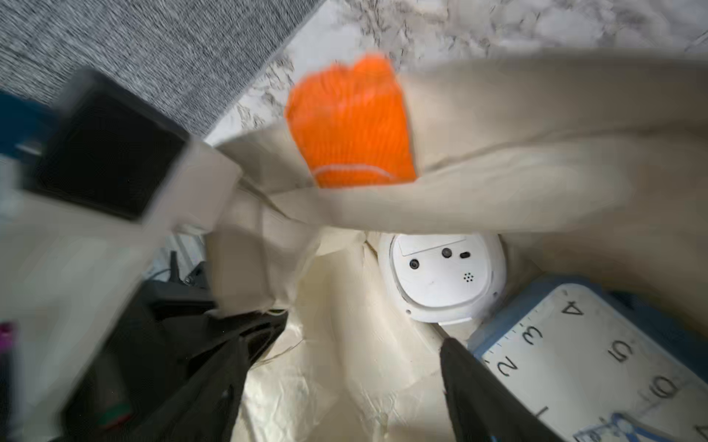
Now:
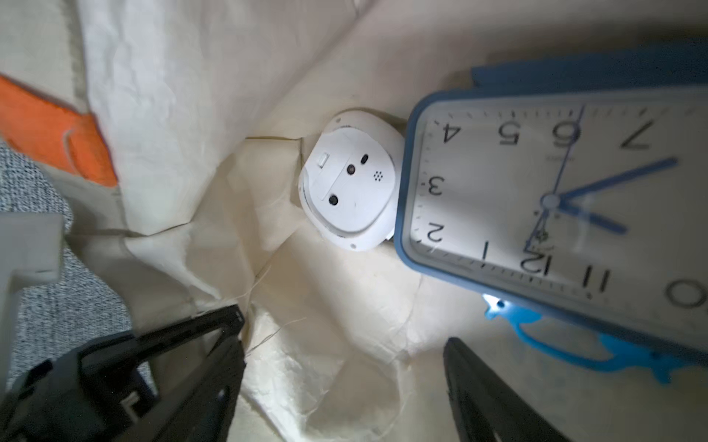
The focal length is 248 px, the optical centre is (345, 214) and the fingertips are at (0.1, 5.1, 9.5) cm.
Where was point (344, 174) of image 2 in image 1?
[437, 251]
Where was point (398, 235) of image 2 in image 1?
[472, 345]
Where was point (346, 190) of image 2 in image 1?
[431, 265]
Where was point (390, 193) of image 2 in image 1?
[470, 298]
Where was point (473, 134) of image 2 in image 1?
[589, 326]
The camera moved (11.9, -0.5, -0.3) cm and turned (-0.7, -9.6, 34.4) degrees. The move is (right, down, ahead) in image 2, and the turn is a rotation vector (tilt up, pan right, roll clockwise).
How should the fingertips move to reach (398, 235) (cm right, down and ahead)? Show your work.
Same point in image 1: (472, 345)
Lens distortion: small
With the camera's turn undone = (472, 345) rotated by (0.7, 9.6, -34.4) degrees = (588, 239)
Disparity in x = 588 − 398 = 190 px
Pixels from centre = 588 − 345 = 243 px
Depth = (focal length × move right − pixels from centre × move ahead) / disparity = (248 × 11.9 − 243 × (-0.3)) / 190 = (2951.2 − (-72.9)) / 190 = 3024.1 / 190 = 15.9 cm
Right of the camera = (x − centre x) × depth / focal length = (398 − 345) × 15.9 / 248 = 3.4 cm
Down from the camera = (y − centre y) × depth / focal length = (235 − 214) × 15.9 / 248 = 1.3 cm
From the fingertips = (right, down, depth) − fingertips = (3.4, 1.3, 15.9) − (0.1, 5.1, 9.5) = (3.3, -3.8, 6.4) cm
If I closed now, would that point be between the fingertips? no
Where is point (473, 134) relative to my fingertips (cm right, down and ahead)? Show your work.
Same point in image 1: (589, 326)
Lens distortion: small
With the camera's turn undone = (589, 326) rotated by (0.7, 9.6, -34.4) degrees = (714, 141)
Disparity in x = 714 − 473 = 241 px
Pixels from centre = 714 − 345 = 369 px
Depth = (focal length × move right − pixels from centre × move ahead) / disparity = (248 × 11.9 − 369 × (-0.3)) / 241 = (2951.2 − (-110.7)) / 241 = 3061.9 / 241 = 12.7 cm
Right of the camera ≈ 6.6 cm
Down from the camera ≈ -3.9 cm
From the fingertips = (right, down, depth) − fingertips = (6.6, -3.9, 12.7) − (0.1, 5.1, 9.5) = (6.5, -9.0, 3.2) cm
If I closed now, would that point be between the fingertips? no
